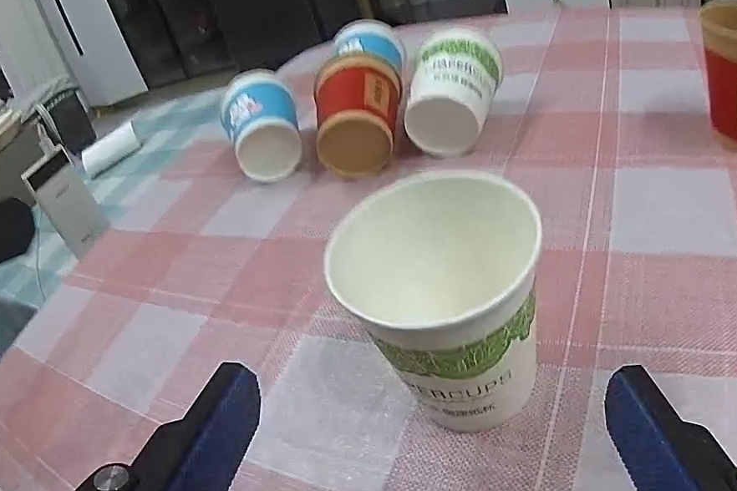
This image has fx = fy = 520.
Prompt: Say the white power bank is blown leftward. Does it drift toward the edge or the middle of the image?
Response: the edge

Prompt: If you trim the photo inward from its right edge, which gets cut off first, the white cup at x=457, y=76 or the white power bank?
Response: the white cup

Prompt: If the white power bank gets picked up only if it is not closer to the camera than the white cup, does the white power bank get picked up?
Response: yes

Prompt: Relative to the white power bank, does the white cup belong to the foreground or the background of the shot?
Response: the foreground

